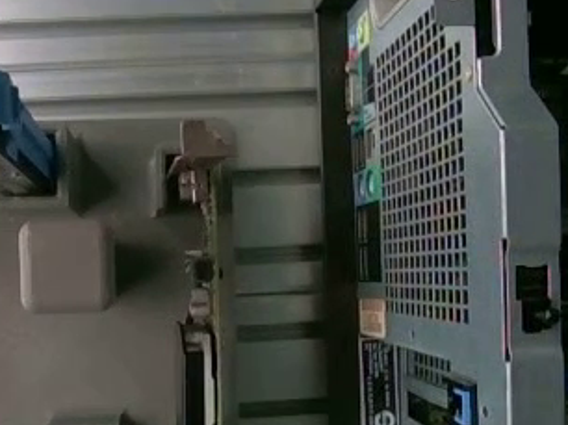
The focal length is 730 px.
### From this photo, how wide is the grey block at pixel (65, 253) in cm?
About 2.9 cm.

